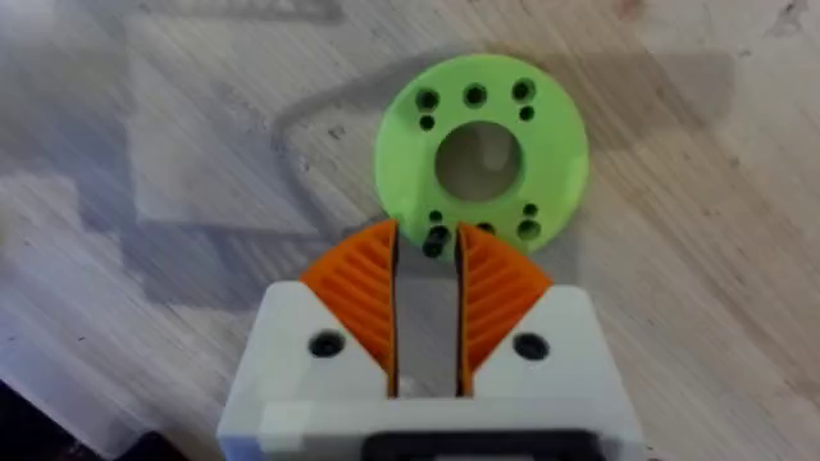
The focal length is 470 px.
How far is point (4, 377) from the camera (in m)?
0.258
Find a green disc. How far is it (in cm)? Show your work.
Pixel: (491, 88)
Edge pixels: (375, 164), (587, 145)
Apparent size = sqrt((587 - 375)^2 + (164 - 145)^2) = 213 px
Physical size: about 8.6 cm
Depth = focal length * physical size / apparent size = 470 * 8.6 / 213 = 19.0 cm
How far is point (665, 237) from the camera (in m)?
0.214
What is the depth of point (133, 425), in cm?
26.1
